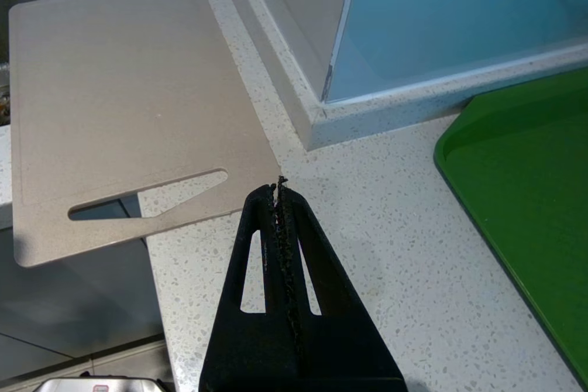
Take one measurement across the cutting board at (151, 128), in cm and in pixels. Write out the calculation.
Real size ≈ 25.3 cm
Edges: (11, 134), (259, 124)
Apparent size = √((259 - 11)² + (134 - 124)²) = 248 px
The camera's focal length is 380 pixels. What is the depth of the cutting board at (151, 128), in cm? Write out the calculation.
Depth = focal length × real size / apparent size = 380 × 25.3 / 248 = 38.8 cm
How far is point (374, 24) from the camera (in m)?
0.27
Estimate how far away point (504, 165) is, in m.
0.35
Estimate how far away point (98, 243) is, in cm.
32.4
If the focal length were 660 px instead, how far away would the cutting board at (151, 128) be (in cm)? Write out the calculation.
Depth = focal length × real size / apparent size = 660 × 25.3 / 248 = 67.3 cm
